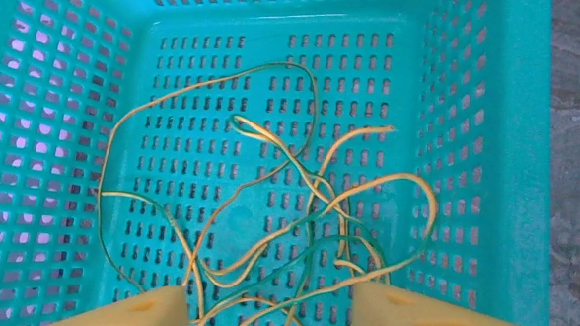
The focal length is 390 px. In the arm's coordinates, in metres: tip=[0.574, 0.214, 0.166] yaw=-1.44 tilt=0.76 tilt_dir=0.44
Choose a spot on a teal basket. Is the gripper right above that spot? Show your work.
Teal basket: pixel (417, 20)
Spot straight below the gripper: (337, 278)
Offset right in the picture: about 0.058 m
Offset up in the picture: about 0.145 m
Picture right, in the arm's axes = (cos(yaw), sin(yaw)) = (cos(-1.44), sin(-1.44)) = (0.130, -0.991)
Picture up, in the arm's axes = (-sin(yaw), cos(yaw)) = (0.991, 0.130)
Move = offset right * picture right + offset up * picture up = 0.058 * (0.130, -0.991) + 0.145 * (0.991, 0.130) = (0.151, -0.039) m
New position = tip + move = (0.574, 0.214) + (0.151, -0.039) = (0.725, 0.175) m
Length of the move = sqrt(0.151^2 + (-0.039)^2) = 0.156 m
Lined up (within 0.02 m)? 0.156 >= 0.02, so no
